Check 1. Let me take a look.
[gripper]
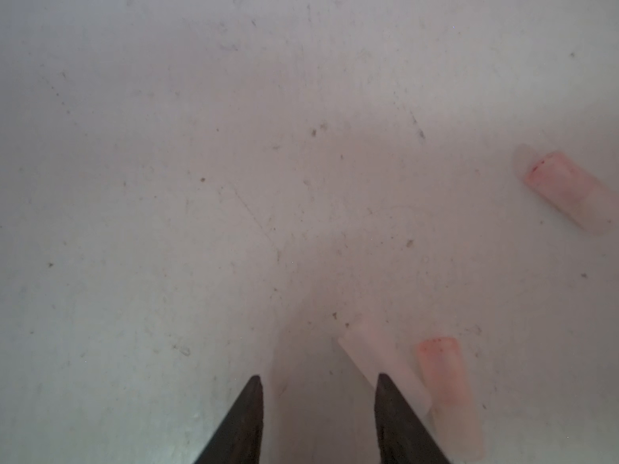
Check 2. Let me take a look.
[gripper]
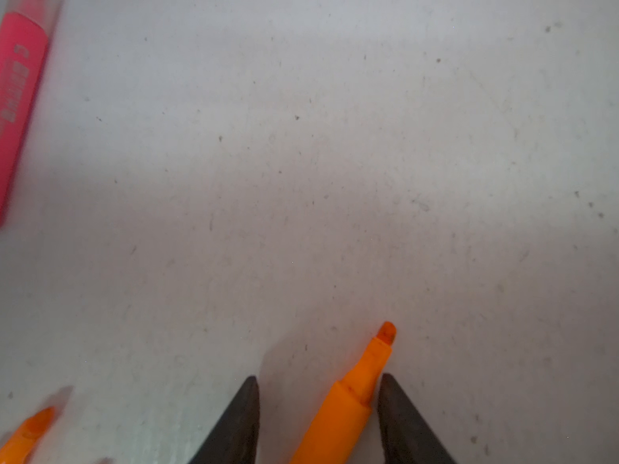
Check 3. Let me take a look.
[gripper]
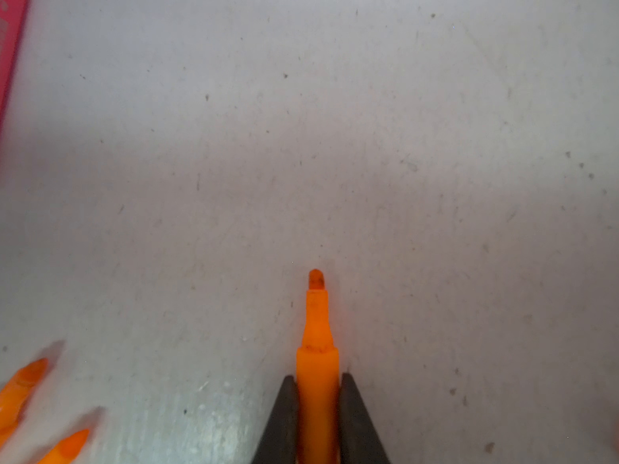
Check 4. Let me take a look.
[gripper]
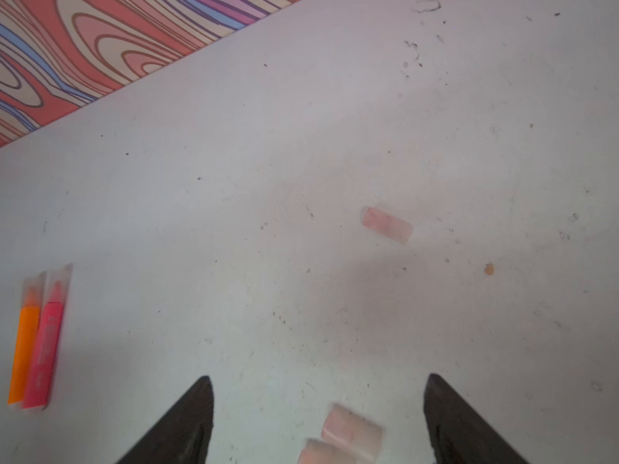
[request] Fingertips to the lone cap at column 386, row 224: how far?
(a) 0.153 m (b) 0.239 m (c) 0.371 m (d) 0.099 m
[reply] (a)
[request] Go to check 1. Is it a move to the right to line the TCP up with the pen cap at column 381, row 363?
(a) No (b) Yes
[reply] (b)
